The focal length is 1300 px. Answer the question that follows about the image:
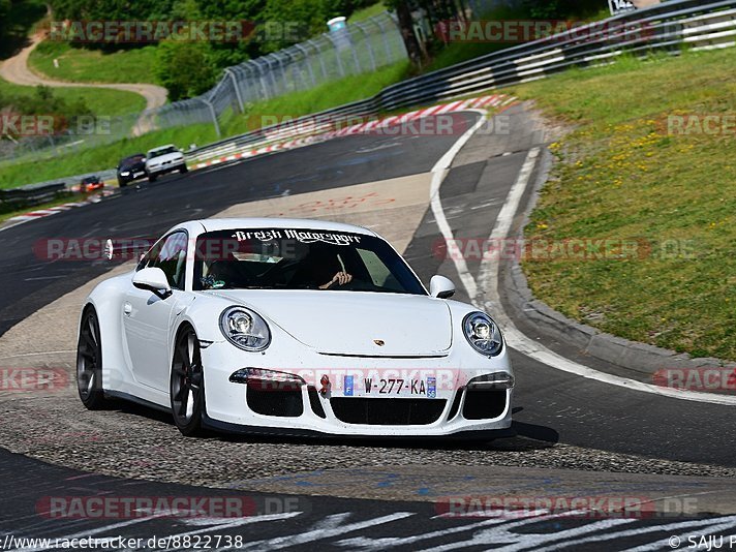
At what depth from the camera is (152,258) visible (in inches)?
371

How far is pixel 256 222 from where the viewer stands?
885cm

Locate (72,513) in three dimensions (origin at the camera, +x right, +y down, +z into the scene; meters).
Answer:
(-1.23, 0.99, 5.44)

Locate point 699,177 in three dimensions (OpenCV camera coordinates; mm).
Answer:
(4407, -1313, 17309)

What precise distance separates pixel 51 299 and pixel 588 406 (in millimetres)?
9364

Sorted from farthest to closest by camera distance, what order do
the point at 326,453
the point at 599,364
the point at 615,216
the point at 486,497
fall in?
the point at 615,216 > the point at 599,364 > the point at 326,453 > the point at 486,497

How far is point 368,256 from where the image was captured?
8.96 metres

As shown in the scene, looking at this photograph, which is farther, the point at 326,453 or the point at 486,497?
the point at 326,453

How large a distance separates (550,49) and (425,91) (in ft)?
24.6

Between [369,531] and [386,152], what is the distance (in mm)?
25298

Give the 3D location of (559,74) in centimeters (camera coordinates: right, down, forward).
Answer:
(523, -548, 3552)

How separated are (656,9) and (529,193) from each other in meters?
13.7

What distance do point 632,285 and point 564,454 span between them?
594 cm

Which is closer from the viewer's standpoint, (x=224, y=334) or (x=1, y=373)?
(x=224, y=334)

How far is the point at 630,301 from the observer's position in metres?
12.4

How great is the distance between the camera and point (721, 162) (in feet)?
58.4

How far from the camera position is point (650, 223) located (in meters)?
15.5

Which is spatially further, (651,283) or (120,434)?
(651,283)

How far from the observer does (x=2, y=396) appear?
9725 millimetres

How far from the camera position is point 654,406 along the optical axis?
9109mm

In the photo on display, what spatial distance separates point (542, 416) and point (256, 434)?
2.65 m

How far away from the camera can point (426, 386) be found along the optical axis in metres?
7.31

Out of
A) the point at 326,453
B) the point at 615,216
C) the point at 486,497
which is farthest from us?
the point at 615,216
